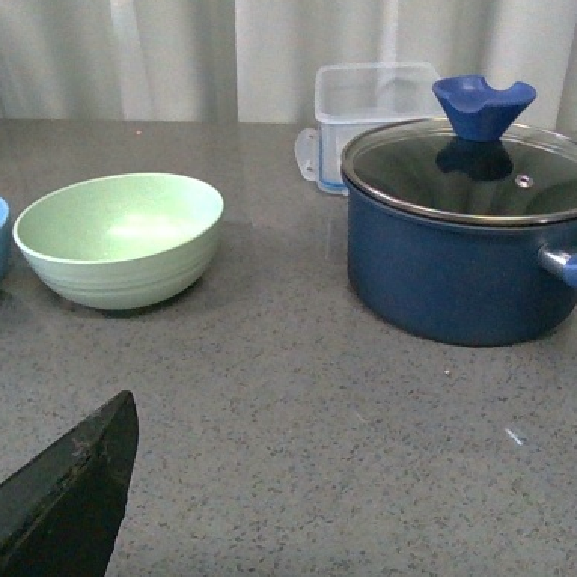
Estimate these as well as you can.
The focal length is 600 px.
I'd like to know the width of the green bowl at (119,237). Tell me briefly. Answer: Probably around 4.9 inches.
